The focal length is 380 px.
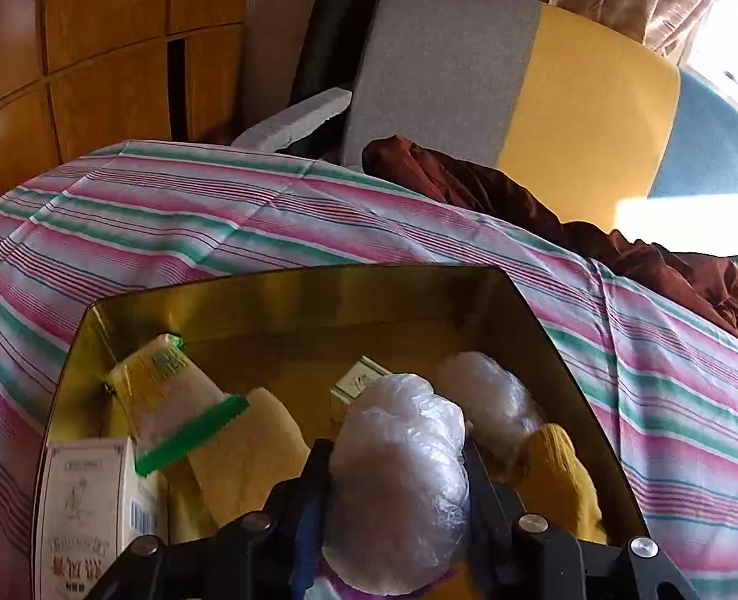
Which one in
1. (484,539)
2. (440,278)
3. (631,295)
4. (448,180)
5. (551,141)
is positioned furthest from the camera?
(551,141)

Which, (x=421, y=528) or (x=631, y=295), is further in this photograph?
(x=631, y=295)

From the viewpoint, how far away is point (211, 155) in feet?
1.501

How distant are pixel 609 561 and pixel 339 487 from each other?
2.81 inches

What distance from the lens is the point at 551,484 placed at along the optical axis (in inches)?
5.19

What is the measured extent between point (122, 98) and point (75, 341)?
33.10 inches

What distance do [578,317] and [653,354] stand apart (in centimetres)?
9.2

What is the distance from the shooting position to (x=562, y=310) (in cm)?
30.4

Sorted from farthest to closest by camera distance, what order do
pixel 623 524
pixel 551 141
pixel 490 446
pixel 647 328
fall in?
pixel 551 141, pixel 647 328, pixel 490 446, pixel 623 524

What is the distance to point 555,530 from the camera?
0.064 m

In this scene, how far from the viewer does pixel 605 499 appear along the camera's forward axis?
0.145 metres

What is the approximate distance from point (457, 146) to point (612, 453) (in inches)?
32.17

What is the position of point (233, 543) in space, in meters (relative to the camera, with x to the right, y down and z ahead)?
(-0.029, 0.049, 0.063)

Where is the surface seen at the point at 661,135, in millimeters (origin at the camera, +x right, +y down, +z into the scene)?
(683, -428, 648)

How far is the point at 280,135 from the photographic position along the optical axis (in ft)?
1.935

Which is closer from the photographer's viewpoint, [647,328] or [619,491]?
[619,491]

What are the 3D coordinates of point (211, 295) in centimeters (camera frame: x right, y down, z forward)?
(-9.7, -0.5, 22.1)

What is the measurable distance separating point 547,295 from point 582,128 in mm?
654

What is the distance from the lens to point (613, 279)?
35.5 centimetres

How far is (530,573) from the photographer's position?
5.6cm

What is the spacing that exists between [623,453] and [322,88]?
1022 mm

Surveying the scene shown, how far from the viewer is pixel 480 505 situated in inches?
3.10

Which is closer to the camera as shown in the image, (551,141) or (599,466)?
(599,466)
